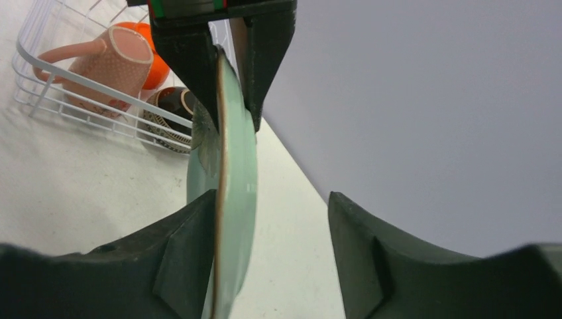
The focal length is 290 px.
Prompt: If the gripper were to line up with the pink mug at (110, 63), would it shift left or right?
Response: Left.

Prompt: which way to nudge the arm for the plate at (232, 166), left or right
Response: Left.

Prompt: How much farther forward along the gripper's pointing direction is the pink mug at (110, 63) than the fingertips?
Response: Approximately 203 mm.

